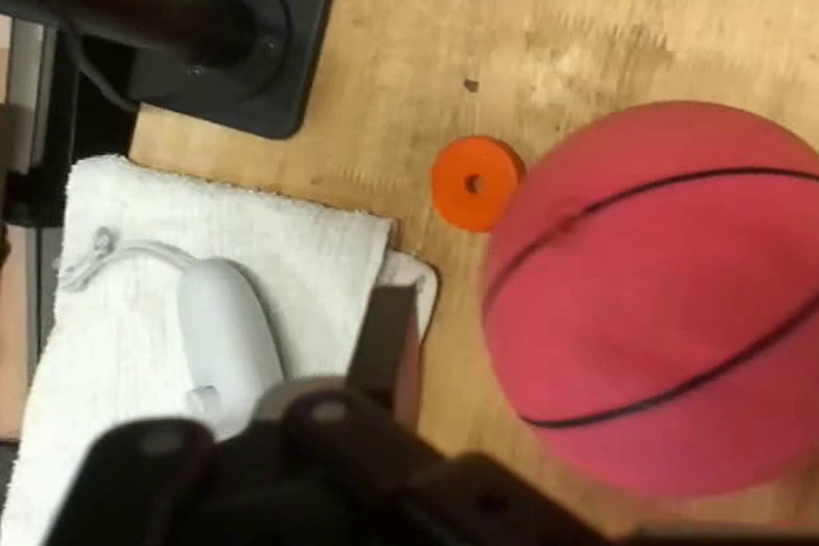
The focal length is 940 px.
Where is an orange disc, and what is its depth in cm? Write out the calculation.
Pixel: (458, 197)
Opposite edges: (447, 224), (495, 138)
Size in pixels = √((495 − 447)² + (224 − 138)²) = 98 px
Physical size ≈ 3.8 cm
Depth = focal length × physical size / size in pixels = 940 × 3.8 / 98 = 36.4 cm
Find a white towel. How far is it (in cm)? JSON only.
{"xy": [106, 362], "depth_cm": 40.5}
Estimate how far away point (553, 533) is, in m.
0.09
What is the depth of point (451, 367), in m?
0.38
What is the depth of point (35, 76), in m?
0.84
